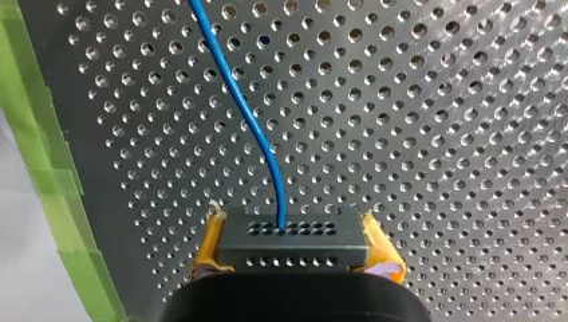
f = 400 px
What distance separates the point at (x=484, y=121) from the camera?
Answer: Approx. 28.8 cm.
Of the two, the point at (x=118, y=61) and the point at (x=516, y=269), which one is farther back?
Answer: The point at (x=516, y=269).
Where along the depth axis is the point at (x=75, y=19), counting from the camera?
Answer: Approx. 26.9 cm.
